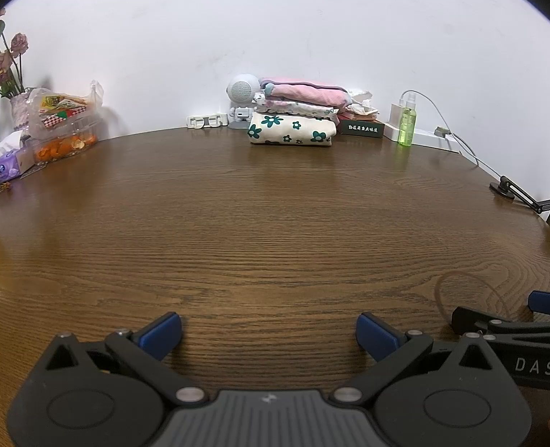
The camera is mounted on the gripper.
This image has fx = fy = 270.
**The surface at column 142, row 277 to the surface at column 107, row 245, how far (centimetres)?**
6.9

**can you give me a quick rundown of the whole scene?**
a wide brown wood-grain table stretches back to a plain pale wall, with its middle left clear. folded fabric, a bottle of green liquid, a bag of packaged stuff and a few other small things sit around the far edges. a dark gripper with blue pads shows along the bottom.

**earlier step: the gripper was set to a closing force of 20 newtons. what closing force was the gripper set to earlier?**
20 newtons

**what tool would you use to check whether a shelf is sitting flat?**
a spirit level

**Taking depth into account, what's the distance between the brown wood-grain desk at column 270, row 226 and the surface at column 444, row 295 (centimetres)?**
16.3

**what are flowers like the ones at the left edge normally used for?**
decoration

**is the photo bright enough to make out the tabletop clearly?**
yes, the light is bright and even enough that the wood grain shows clearly.

